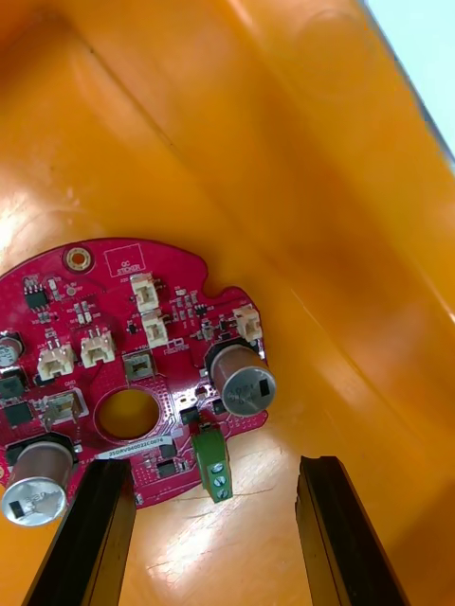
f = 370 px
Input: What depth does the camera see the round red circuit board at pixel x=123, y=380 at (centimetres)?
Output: I'd say 10.9 centimetres.
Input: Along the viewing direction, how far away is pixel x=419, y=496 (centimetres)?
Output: Its depth is about 15.4 centimetres.
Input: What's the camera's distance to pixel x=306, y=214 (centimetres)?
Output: 12.4 centimetres.
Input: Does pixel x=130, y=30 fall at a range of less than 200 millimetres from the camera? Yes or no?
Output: yes
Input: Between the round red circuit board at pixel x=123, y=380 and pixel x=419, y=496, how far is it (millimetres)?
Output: Just about 134 millimetres.
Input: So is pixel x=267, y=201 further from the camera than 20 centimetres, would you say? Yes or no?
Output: no
